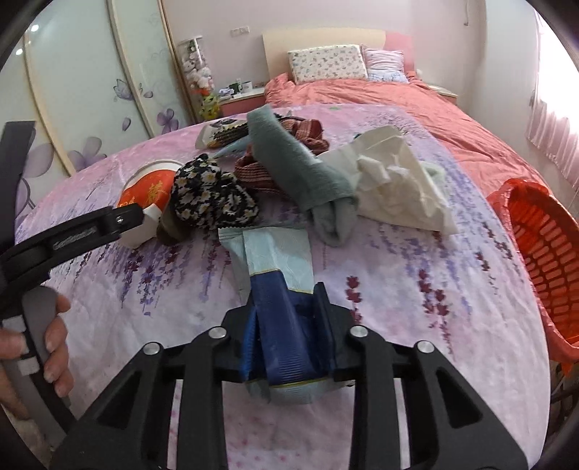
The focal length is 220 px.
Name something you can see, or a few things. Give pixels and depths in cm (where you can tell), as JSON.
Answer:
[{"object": "grey cloth", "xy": [308, 174], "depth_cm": 13.4}, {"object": "red slatted basket", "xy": [543, 253]}, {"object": "flowered cloth", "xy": [214, 195], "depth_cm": 15.2}]

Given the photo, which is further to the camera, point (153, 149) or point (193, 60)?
point (193, 60)

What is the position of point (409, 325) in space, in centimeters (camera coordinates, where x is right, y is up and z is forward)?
(7.0, -5.3, 11.0)

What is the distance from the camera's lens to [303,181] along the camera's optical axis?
0.14m

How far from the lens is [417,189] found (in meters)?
0.13

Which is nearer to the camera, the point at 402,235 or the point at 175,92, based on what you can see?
the point at 402,235

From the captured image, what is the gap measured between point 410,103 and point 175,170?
59.52 inches

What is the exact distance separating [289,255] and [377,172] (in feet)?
0.25

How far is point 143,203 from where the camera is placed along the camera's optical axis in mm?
173

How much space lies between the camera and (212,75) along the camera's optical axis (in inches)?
64.85

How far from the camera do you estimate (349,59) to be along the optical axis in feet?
4.70

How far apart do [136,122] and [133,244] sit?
153.0 centimetres

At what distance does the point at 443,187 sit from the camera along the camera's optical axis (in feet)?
0.55

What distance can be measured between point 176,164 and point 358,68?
2.00 metres

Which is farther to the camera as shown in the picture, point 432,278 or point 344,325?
point 432,278

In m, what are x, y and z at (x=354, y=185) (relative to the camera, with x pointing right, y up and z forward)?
(0.042, 0.033, 0.139)

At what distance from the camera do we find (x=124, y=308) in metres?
0.14

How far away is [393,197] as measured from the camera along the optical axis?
139 mm
